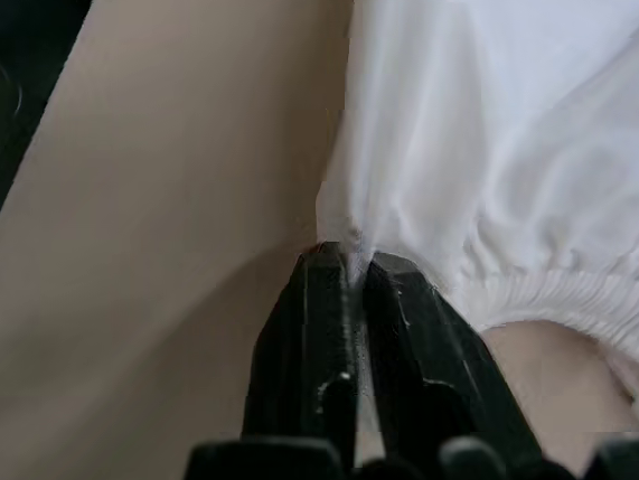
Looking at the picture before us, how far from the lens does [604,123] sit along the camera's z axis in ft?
0.379

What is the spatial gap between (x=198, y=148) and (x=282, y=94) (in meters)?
0.024

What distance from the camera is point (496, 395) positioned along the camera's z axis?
61 millimetres

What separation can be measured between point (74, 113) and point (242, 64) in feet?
0.124

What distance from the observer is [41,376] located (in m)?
0.096

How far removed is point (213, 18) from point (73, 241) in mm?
58

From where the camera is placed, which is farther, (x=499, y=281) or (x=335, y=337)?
(x=499, y=281)

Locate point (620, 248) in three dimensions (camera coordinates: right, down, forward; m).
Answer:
(0.084, 0.002, 0.122)

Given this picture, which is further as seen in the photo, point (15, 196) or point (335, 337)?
point (15, 196)

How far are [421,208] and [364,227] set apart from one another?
16 millimetres

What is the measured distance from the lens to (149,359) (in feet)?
0.337

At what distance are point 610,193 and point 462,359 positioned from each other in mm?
84

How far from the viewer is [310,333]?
0.065 metres

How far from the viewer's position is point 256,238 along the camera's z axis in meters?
0.106

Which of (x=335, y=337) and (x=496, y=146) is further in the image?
(x=496, y=146)

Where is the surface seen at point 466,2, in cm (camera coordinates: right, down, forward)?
(3.0, -4.9, 9.0)

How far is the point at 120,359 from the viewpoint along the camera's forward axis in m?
0.101

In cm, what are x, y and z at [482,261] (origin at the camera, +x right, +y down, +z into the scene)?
(4.0, 0.5, 10.9)

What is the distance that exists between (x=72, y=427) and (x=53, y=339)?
0.021 metres

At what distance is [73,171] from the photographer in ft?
0.306

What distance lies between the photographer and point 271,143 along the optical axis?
10.5cm
